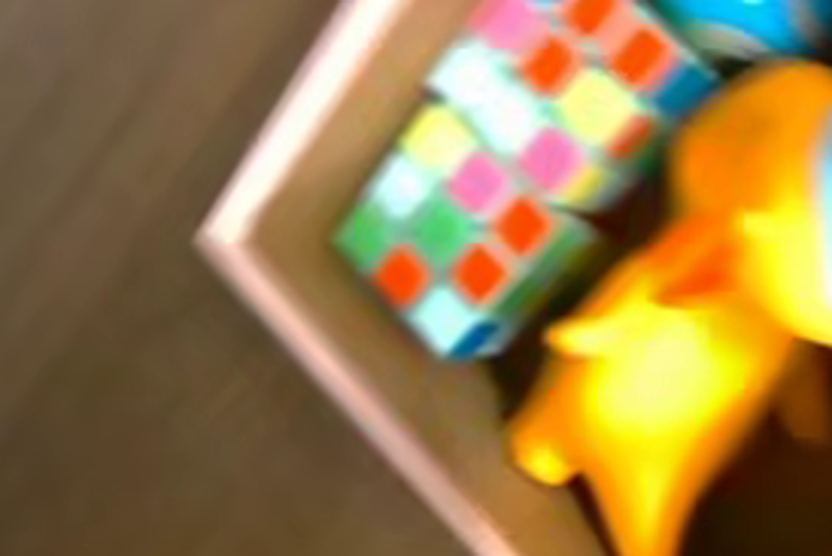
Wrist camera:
**Could you estimate how far the colour-tiled puzzle cube at <466, 250> is from the camera (cm)? Round it. Leave out the unit.**
30

**To grasp the colour-tiled puzzle cube at <466, 250>, what opening width is needed (cm)? Round it. Leave out the unit.**
7

